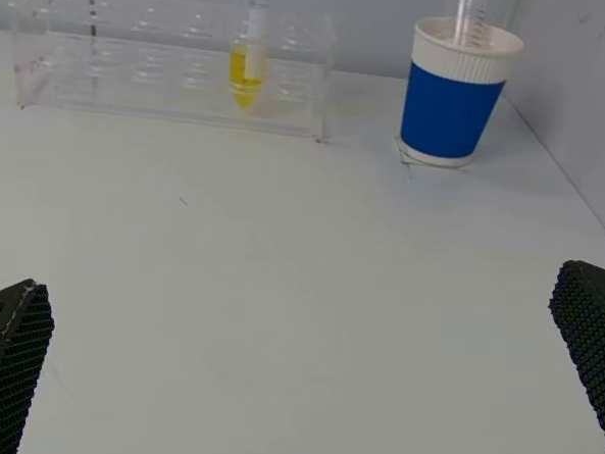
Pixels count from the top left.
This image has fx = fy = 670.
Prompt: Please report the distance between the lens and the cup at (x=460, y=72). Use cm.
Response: Depth: 45.6 cm.

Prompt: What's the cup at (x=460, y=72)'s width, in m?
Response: Around 0.062 m, I'd say.

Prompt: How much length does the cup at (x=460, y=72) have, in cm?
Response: I'd say 8.8 cm.

